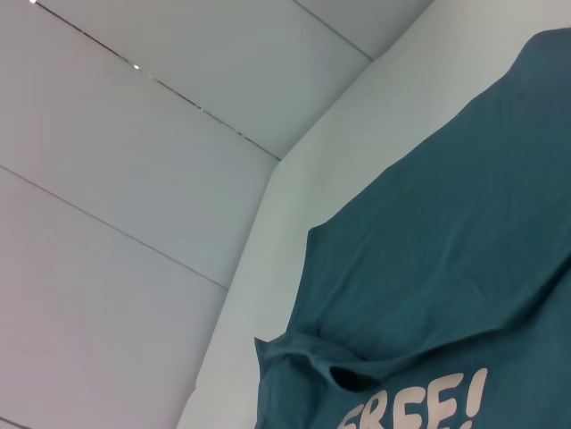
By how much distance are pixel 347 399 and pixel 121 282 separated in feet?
2.020

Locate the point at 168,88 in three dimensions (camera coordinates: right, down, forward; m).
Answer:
(-0.276, -0.288, 1.220)

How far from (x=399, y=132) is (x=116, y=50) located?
0.707 metres

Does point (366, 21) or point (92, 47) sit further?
point (92, 47)

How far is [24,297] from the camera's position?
90.2cm

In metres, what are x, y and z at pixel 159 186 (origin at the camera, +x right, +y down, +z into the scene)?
(-0.275, -0.063, 1.128)

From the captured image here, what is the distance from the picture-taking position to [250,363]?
0.783m

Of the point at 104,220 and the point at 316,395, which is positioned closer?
the point at 316,395

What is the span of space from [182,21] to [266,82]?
206 millimetres

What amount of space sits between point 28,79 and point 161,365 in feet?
1.985

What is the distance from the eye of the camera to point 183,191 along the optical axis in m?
1.156

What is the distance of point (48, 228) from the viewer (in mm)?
970

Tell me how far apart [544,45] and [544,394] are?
0.349 m

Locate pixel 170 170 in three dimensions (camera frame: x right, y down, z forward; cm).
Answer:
(-25.7, -9.9, 115.8)

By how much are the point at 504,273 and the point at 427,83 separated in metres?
0.413

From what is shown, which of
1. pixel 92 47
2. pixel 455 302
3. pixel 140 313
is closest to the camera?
pixel 455 302

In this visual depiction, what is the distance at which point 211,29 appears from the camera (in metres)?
1.085

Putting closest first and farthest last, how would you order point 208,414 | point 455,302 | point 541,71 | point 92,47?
point 455,302, point 541,71, point 208,414, point 92,47

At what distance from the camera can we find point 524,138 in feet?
1.584

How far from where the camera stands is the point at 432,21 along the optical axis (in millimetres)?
888

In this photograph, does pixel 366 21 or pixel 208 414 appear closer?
pixel 208 414

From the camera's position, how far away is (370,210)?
2.271ft

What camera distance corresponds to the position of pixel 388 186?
0.685 metres
